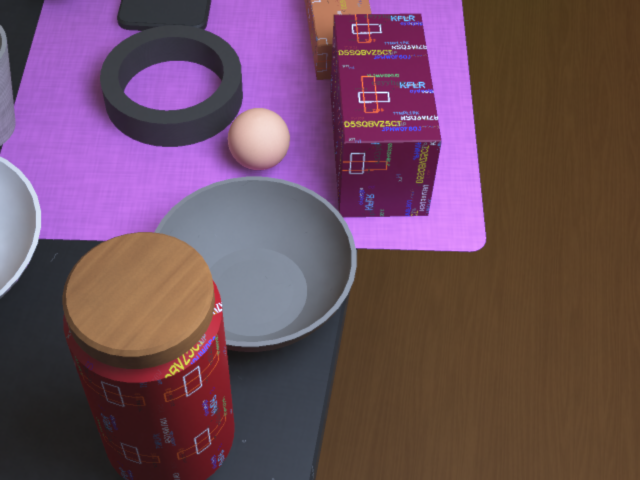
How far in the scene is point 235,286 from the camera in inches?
24.55

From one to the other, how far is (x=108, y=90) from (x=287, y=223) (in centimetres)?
17.1

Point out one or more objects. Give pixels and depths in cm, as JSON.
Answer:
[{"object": "bowl", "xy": [268, 257], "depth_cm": 63.7}]

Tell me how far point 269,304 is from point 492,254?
0.882 metres

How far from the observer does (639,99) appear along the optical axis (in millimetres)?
1651

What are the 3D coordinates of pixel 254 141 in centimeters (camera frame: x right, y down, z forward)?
(-4.4, -6.6, 65.5)

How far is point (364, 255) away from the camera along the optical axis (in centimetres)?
144.3

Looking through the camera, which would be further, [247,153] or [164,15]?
[164,15]

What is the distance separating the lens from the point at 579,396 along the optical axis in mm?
1312

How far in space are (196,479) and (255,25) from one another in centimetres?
38.6

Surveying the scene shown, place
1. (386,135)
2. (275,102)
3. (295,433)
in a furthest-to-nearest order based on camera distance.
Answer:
(275,102), (386,135), (295,433)

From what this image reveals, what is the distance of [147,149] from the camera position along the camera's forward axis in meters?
0.697

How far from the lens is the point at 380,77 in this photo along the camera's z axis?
0.637 meters

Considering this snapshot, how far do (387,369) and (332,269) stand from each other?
0.737 meters

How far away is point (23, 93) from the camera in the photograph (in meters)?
0.727

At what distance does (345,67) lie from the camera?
0.642m

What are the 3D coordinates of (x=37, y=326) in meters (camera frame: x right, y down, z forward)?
(-0.175, 0.054, 0.608)

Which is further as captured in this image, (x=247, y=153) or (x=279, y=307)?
(x=247, y=153)
